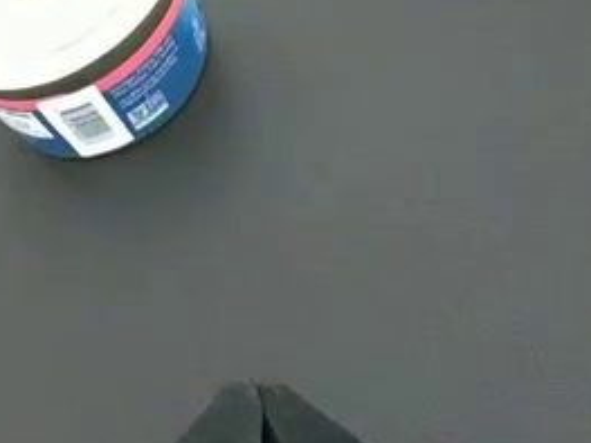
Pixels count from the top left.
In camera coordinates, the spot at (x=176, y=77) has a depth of 0.233 m.
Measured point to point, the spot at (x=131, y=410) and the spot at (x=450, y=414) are 0.086 m apart.
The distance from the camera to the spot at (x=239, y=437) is 0.082 m.
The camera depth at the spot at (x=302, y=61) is 0.245 m.
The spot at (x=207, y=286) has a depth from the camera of 0.213 m.
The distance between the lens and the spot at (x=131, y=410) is 0.199 m.
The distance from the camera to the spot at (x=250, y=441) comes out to 0.080 m.
